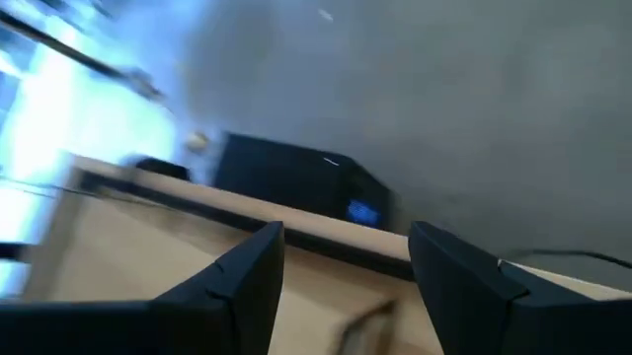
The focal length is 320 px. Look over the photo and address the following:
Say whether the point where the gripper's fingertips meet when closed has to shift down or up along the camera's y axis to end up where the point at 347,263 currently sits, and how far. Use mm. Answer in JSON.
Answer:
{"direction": "down", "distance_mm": 86}

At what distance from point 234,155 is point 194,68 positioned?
1229 millimetres

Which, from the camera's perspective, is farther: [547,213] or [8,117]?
[8,117]

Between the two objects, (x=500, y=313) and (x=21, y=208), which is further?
(x=21, y=208)

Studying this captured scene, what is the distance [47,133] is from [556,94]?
3.250 m

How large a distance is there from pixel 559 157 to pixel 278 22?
1.360 meters

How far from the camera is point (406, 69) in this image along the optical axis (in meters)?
1.243

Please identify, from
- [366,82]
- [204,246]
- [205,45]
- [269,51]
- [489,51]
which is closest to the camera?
[204,246]

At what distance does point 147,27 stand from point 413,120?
203.8cm

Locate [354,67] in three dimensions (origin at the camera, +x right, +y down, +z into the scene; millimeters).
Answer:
(132, -463, 1355)

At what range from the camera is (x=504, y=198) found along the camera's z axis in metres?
0.994

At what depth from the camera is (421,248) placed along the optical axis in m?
0.095

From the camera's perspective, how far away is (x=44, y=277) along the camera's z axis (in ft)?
2.178

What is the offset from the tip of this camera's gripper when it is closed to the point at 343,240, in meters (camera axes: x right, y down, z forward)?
(0.014, 0.059, 0.284)

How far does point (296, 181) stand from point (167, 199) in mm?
320

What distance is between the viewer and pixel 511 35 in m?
1.092

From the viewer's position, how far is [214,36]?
1.842 metres

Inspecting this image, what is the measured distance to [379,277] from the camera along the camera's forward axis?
14.44 inches

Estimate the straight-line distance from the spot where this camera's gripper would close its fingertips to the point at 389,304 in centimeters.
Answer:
28.2

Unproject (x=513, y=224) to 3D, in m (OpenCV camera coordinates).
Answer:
(0.580, 0.144, 0.967)

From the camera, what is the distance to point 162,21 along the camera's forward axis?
2138 millimetres

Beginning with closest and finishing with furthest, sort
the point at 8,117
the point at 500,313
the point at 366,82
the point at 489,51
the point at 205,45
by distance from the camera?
the point at 500,313 → the point at 489,51 → the point at 366,82 → the point at 205,45 → the point at 8,117

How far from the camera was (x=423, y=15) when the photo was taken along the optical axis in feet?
4.134

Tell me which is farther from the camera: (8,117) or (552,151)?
(8,117)

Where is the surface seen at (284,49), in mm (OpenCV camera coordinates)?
(-185, -621, 1562)

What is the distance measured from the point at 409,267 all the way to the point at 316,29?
140.0 cm

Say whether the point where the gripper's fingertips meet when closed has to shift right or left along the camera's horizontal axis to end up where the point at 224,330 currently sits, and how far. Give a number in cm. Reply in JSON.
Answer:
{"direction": "left", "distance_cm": 2.7}
